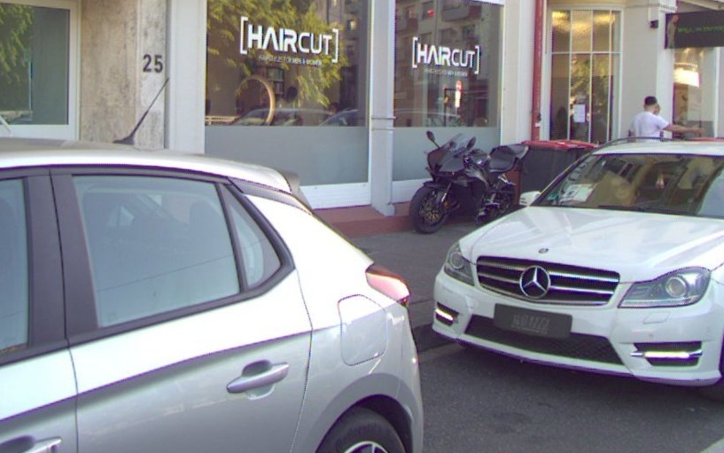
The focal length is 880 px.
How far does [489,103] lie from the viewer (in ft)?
41.7

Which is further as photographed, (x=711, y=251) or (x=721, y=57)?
(x=721, y=57)

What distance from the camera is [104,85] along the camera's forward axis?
768cm

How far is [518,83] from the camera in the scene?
12603mm

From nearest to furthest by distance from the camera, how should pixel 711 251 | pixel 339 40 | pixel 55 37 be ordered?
pixel 711 251, pixel 55 37, pixel 339 40

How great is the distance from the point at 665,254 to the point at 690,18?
12124 mm

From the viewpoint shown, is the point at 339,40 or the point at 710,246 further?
the point at 339,40

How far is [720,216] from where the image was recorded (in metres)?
5.96

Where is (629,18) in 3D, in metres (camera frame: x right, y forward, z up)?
(4.62, 16.45, 3.57)

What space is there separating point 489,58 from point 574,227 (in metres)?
7.32

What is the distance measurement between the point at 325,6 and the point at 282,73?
577cm

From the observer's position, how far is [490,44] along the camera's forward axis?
1248cm

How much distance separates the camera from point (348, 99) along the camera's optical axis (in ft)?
33.2

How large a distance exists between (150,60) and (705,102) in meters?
14.9

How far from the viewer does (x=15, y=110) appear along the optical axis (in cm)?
869

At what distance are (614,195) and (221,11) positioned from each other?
29.9 ft

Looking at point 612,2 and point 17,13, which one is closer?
point 17,13

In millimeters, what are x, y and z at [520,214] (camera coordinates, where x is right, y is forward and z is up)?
(1035, 6318, 95)

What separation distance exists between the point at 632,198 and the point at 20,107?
5783 mm

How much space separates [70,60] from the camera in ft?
25.2

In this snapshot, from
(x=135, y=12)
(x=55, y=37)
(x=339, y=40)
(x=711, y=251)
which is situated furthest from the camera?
(x=339, y=40)

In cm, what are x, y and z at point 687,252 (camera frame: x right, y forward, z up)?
(175, 537, -11)

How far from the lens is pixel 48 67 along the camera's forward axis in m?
8.26
